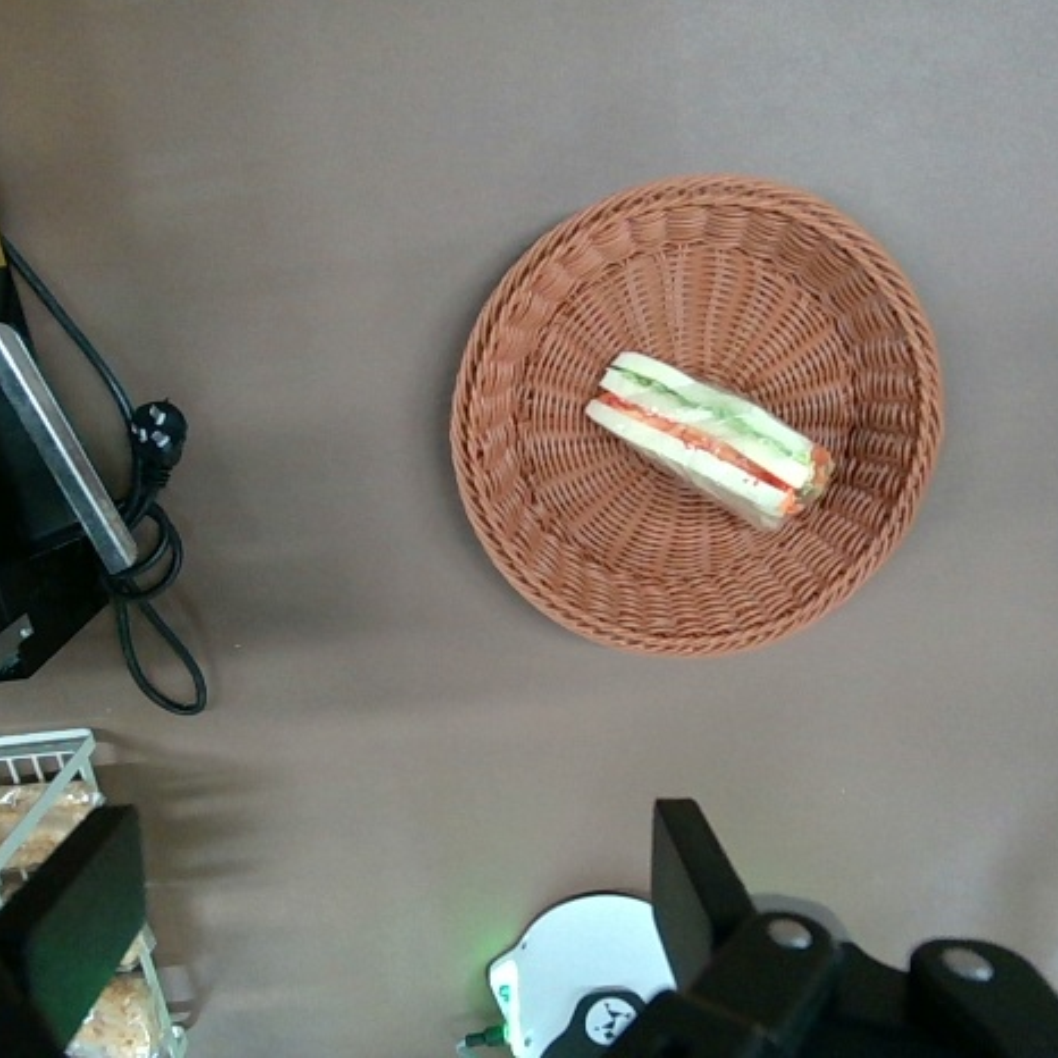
- Is a small cleared corner of the counter enough for the sandwich at (711, 441) if it's enough for the round reddish-brown wicker basket at (548, 514)?
= yes
- To slip past the sandwich at (711, 441) without contact, should the gripper travel along the left or right part of the frame?
= left
- If you resized a life-size image of the round reddish-brown wicker basket at (548, 514) to match the actual dimensions of the sandwich at (711, 441), would you be enlarging it?
= no
